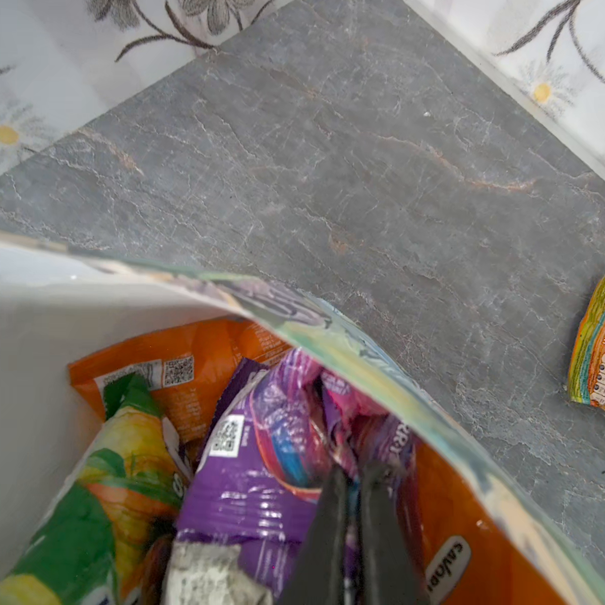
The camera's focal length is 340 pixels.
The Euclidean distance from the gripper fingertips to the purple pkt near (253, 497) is 27 mm.
